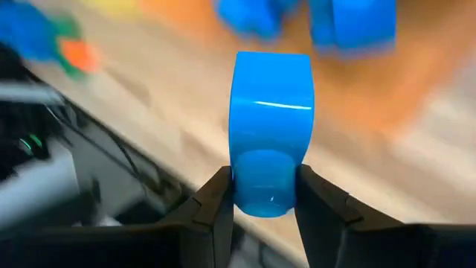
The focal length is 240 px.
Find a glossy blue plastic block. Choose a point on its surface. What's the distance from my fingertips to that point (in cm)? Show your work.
Where the fingertips would meet: pixel (266, 175), depth ≈ 10.9 cm
Glossy blue plastic block: pixel (271, 100), depth ≈ 8.6 cm
Forward = object depth − fingertip depth = 8.6 − 10.9 = -2.3 cm
Right of the fingertips ≈ 0.0 cm
Down from the fingertips ≈ -3.1 cm
Straight-line distance = √(forward² + right² + down²) = √((-2.3)² + 0.0² + (-3.1)²) = 3.9 cm
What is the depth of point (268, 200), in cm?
9.7
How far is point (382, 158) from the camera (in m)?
0.231
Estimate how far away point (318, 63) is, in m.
0.223
